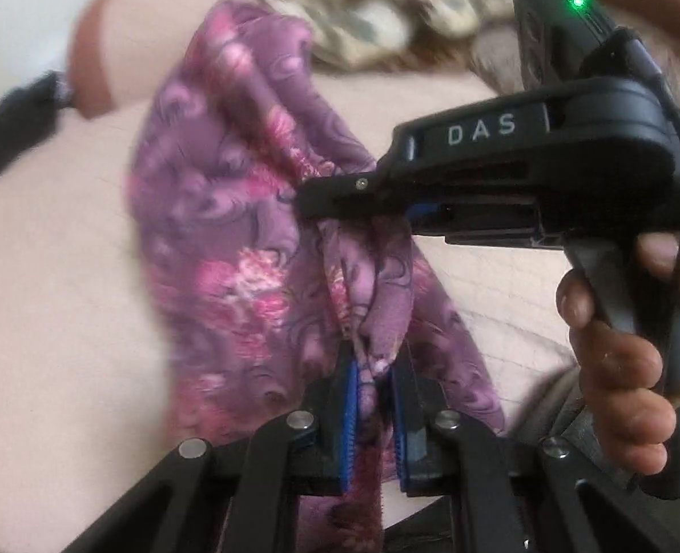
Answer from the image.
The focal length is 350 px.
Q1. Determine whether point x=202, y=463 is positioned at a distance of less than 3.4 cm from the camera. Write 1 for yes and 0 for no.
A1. 0

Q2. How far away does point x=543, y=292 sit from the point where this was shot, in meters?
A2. 0.30 m

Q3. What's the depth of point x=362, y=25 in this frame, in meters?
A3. 0.47 m

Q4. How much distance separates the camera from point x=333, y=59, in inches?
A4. 21 in

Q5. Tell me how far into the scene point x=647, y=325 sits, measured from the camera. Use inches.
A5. 3 in

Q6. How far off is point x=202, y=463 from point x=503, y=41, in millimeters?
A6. 779 mm

